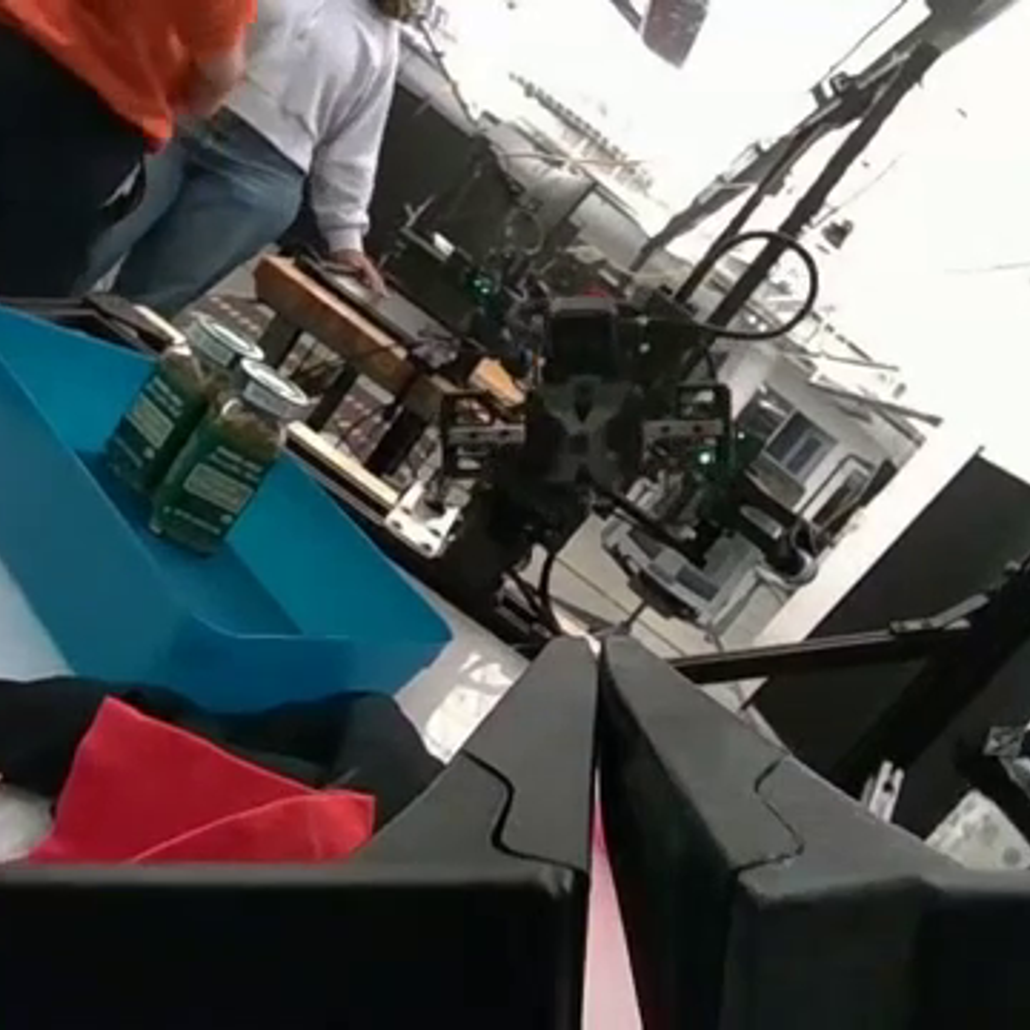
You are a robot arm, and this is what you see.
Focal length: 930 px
(1) Pulling the blue tray @ [327, 645] toward the side edge of the photo it's closest to: right or left? Answer in JSON.
Solution: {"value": "left"}
(2) Would the black cloth @ [24, 710] get closer to the centre if the camera's view shifted right? Answer in JSON.
Solution: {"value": "no"}
(3) Taking min over x of the image's centre point and the black cloth @ [24, 710], which would be picked, the object or the centre? Answer in JSON.
Solution: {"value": "the object"}
